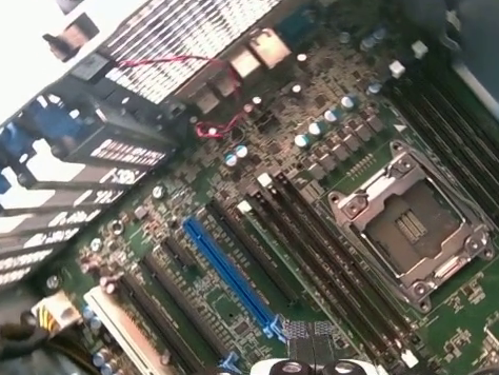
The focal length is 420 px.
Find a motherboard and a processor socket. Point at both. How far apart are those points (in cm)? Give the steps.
Motherboard: pixel (366, 220), depth ≈ 27.7 cm
Processor socket: pixel (413, 220), depth ≈ 28.3 cm
Difference across the image ≈ 3.3 cm
Depth difference = 28.3 − 27.7 = 0.6 cm
Straight-line distance = √(difference across the image² + depth difference²) = √(3.3² + 0.6²) = 3.4 cm
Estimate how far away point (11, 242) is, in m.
0.225
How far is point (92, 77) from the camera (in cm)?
16.4
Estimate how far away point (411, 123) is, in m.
0.287
